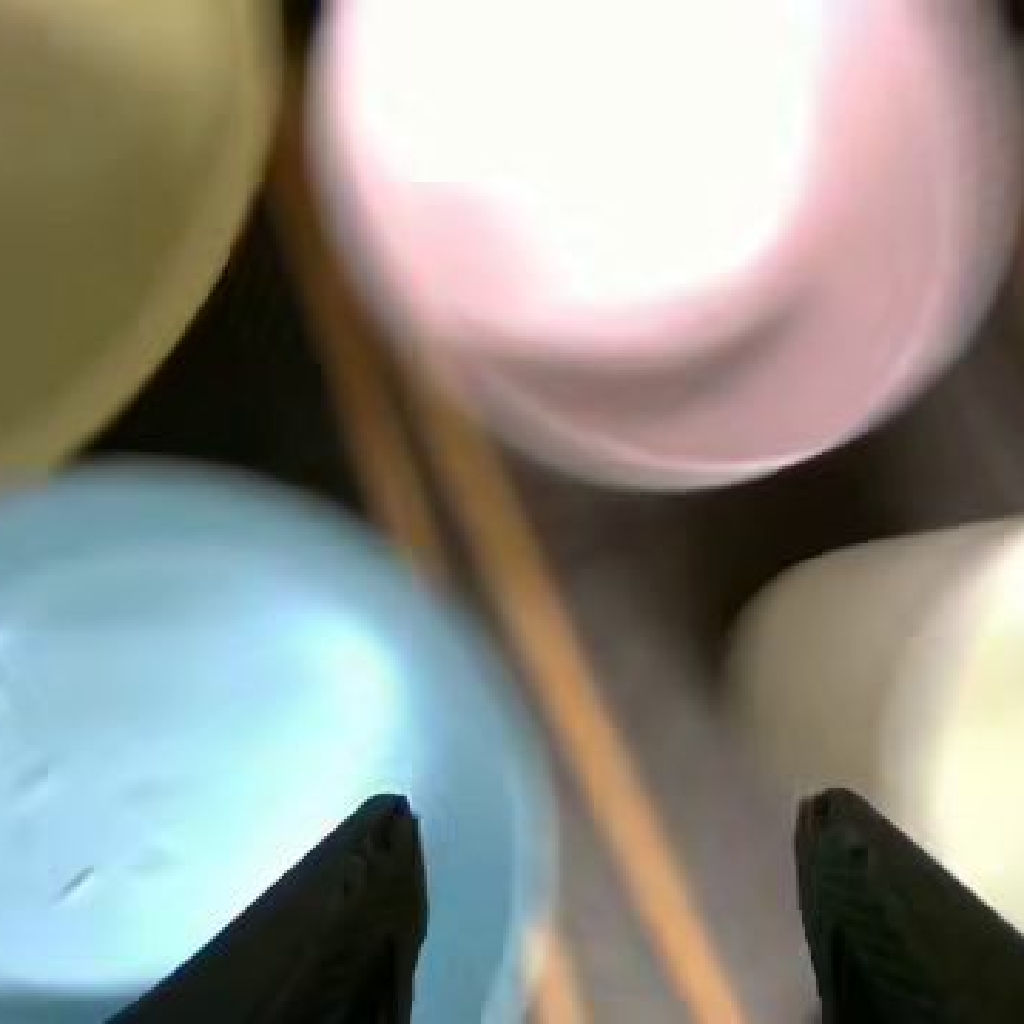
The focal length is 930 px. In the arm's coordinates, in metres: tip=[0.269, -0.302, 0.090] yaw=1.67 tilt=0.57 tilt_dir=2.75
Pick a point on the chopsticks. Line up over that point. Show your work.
Chopsticks: pixel (539, 686)
Spot straight below the gripper: (459, 696)
Error right in the picture: about 0.017 m
Error up in the picture: about 0.001 m
Picture right, in the arm's axes = (cos(yaw), sin(yaw)) = (cos(1.67), sin(1.67)) = (-0.099, 0.995)
Picture up, in the arm's axes = (-sin(yaw), cos(yaw)) = (-0.995, -0.099)
Move = error right * picture right + error up * picture up = 0.017 * (-0.099, 0.995) + 0.001 * (-0.995, -0.099) = (-0.003, 0.017) m
Goal = tip + move = (0.269, -0.302) + (-0.003, 0.017) = (0.266, -0.285) m
Distance to move = sqrt((-0.003)^2 + 0.017^2) = 0.017 m
Lined up to begin with (within 0.02 m)? 0.017 < 0.02, so yes
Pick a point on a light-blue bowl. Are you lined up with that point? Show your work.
Light-blue bowl: pixel (27, 769)
Spot straight below the gripper: (459, 696)
Error right in the picture: about -0.077 m
Error up in the picture: about -0.010 m
Picture right, in the arm's axes = (cos(yaw), sin(yaw)) = (cos(1.67), sin(1.67)) = (-0.099, 0.995)
Picture up, in the arm's axes = (-sin(yaw), cos(yaw)) = (-0.995, -0.099)
Move = error right * picture right + error up * picture up = -0.077 * (-0.099, 0.995) + (-0.010) * (-0.995, -0.099) = (0.018, -0.076) m
Goal = tip + move = (0.269, -0.302) + (0.018, -0.076) = (0.287, -0.378) m
Distance to move = sqrt(0.018^2 + (-0.076)^2) = 0.078 m
Lined up (within 0.02 m)? 0.078 >= 0.02, so no
